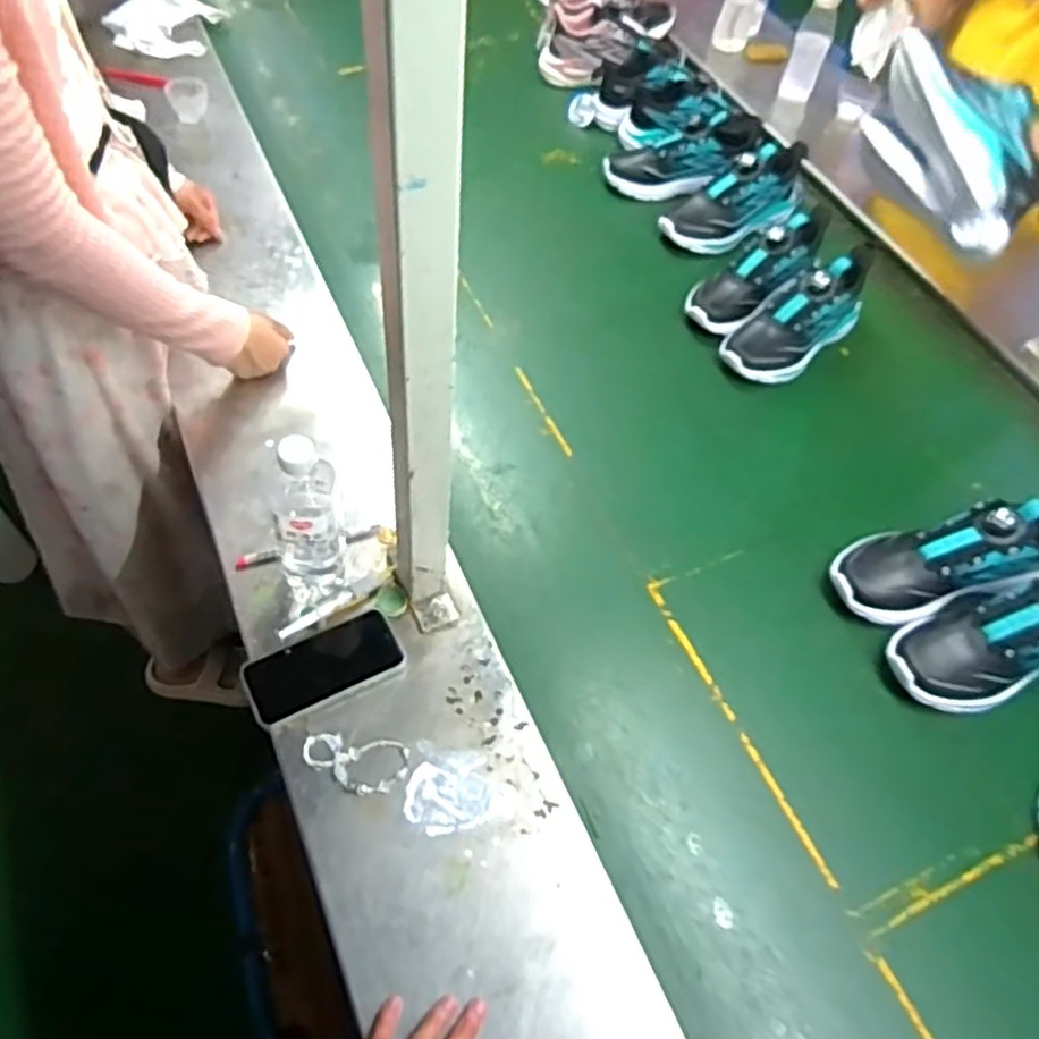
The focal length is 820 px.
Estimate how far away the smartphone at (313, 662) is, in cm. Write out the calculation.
Edge pixels: (249, 700), (393, 634)
True span parallel to the image plane ≈ 15.7 cm
Span in the image = √((393 - 249)² + (700 - 634)²) = 158 px
Distance from the camera = focal length · true span / span in the image = 820 · 15.7 / 158 = 81.5 cm
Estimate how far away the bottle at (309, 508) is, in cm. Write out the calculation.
Edge pixels: (294, 433), (319, 583)
True span parallel to the image plane ≈ 14.7 cm
Span in the image = √((319 - 294)² + (583 - 433)²) = 152 px
Distance from the camera = focal length · true span / span in the image = 820 · 14.7 / 152 = 79.3 cm
